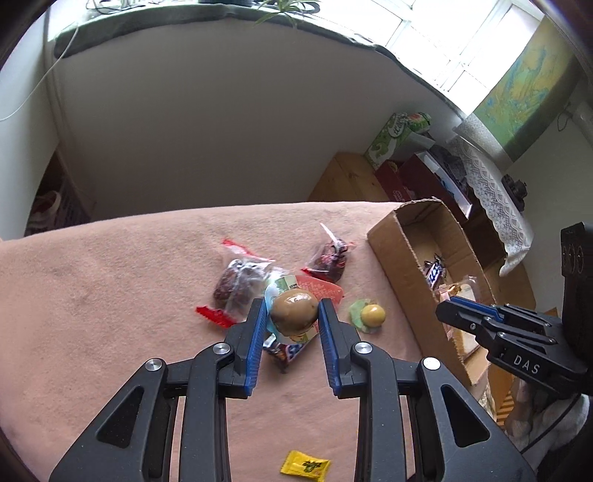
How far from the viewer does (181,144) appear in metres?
0.574

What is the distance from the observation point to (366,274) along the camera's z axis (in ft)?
0.916

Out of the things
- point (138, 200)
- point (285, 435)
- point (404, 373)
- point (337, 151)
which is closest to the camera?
point (404, 373)

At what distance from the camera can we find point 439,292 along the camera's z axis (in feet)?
0.920

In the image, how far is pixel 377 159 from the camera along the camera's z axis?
0.842m

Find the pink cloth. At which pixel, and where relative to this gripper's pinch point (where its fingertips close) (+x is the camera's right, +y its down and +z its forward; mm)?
(112, 296), offset (-173, 14, 35)

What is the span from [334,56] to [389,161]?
1.540ft

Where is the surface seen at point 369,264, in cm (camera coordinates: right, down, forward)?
(10.2, 2.4, 28.8)

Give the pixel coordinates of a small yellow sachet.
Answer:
[305, 462]

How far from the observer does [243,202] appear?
95.8cm

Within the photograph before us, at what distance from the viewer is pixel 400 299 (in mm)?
271

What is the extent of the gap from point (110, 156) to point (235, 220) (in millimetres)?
581

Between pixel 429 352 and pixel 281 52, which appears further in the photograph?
pixel 281 52

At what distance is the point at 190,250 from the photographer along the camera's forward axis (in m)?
0.218

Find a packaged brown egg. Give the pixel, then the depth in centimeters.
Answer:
(294, 309), 11.4 centimeters

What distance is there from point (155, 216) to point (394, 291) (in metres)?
0.311

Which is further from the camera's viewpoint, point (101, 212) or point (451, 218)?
point (101, 212)

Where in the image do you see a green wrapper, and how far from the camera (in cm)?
[371, 314], 23.8 cm

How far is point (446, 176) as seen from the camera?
2.470ft

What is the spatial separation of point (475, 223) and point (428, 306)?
1371 millimetres

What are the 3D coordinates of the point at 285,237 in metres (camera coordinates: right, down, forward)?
(-0.007, -0.011, 0.264)
